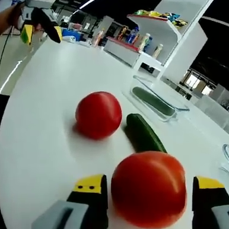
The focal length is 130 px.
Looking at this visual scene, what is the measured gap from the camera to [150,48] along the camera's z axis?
1.22 m

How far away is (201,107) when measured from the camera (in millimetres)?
1002

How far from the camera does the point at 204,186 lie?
2.57 inches

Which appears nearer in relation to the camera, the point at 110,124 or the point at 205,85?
the point at 110,124

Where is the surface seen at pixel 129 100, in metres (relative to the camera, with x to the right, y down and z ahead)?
(0.046, -0.045, 0.383)

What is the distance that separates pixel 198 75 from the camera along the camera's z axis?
4423mm

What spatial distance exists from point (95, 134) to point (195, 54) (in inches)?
157.19

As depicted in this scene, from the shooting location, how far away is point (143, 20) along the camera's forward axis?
3.472 feet

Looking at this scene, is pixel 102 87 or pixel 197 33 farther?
pixel 197 33

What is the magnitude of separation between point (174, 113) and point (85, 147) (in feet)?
0.88

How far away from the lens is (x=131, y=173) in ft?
0.27

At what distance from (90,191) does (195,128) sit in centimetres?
48.1

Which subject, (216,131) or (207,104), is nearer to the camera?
(216,131)

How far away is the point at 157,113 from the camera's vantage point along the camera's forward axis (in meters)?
0.36

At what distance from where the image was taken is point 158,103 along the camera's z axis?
0.34 m

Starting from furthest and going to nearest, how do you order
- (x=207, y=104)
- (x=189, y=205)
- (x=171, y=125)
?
(x=207, y=104), (x=171, y=125), (x=189, y=205)

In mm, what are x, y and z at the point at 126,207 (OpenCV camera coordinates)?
(3, 68, 73)

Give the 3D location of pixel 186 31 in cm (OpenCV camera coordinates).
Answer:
(66.0, -88.2, 91.3)

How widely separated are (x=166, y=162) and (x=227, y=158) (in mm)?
196

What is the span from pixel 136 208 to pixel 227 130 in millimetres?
1192

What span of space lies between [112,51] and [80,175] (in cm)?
138.8

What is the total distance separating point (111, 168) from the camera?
0.503 feet

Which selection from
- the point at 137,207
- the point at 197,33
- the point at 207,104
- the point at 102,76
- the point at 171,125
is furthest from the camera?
the point at 197,33
